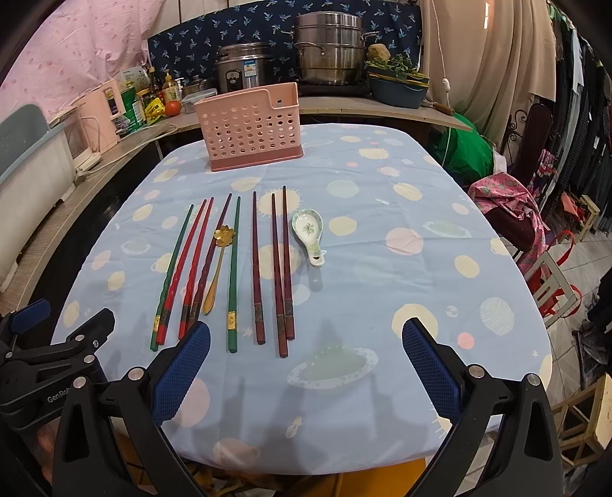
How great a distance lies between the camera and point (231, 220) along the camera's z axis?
31.4cm

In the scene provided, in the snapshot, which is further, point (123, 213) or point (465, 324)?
point (123, 213)

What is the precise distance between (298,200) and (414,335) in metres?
0.270

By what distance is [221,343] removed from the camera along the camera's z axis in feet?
0.648

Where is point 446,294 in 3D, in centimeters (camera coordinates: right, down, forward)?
(14.5, 3.9, 21.6)

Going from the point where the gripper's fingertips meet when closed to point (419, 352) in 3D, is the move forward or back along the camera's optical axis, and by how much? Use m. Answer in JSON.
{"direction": "back", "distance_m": 0.040}

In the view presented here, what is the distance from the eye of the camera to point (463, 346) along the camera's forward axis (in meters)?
0.177

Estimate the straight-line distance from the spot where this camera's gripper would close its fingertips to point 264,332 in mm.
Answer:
87

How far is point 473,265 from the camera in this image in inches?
9.35

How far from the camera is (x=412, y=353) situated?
0.096m

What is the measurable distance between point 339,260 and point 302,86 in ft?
2.601

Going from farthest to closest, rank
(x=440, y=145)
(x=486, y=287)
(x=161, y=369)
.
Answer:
(x=440, y=145)
(x=486, y=287)
(x=161, y=369)

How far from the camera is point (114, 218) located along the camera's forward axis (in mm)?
353

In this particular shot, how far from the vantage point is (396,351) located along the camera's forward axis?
0.603 ft

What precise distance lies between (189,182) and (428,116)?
29.90 inches

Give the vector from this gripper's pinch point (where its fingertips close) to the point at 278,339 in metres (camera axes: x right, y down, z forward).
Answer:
(-0.026, 0.035, 0.067)

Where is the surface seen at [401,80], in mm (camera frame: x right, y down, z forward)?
(305, -579, 570)

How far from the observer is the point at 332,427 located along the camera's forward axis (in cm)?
14.7

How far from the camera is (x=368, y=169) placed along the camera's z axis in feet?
1.261

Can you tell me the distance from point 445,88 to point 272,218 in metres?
0.939

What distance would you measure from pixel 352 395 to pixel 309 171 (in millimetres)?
339

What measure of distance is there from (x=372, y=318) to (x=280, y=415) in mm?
118

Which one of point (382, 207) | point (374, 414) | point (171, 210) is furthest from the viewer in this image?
point (171, 210)

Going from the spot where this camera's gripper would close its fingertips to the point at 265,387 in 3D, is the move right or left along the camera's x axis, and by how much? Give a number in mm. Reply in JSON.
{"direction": "left", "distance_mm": 35}

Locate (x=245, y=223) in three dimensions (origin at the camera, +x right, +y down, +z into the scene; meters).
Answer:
(-0.082, -0.045, 0.306)

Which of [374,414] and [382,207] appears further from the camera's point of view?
[382,207]

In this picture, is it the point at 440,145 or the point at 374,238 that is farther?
the point at 440,145
